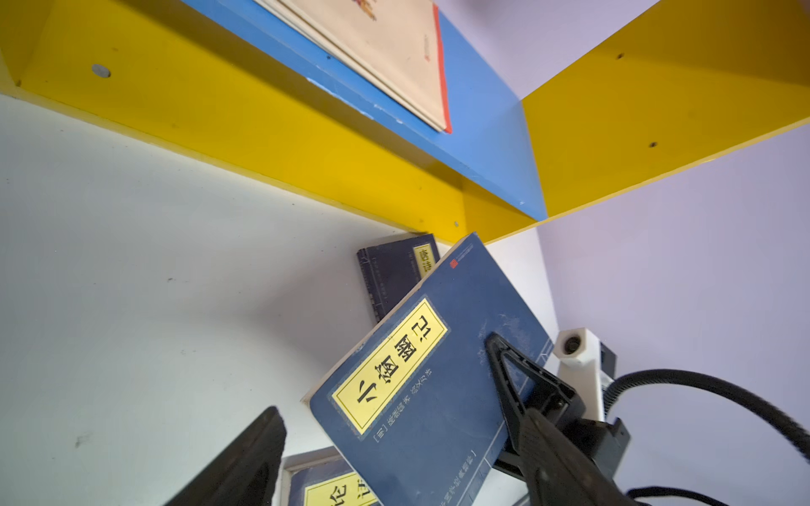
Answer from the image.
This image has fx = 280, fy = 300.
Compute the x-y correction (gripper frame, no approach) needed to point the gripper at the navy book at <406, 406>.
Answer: Right: 0.1 in, down: 3.1 in.
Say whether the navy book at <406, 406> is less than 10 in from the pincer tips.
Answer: Yes.
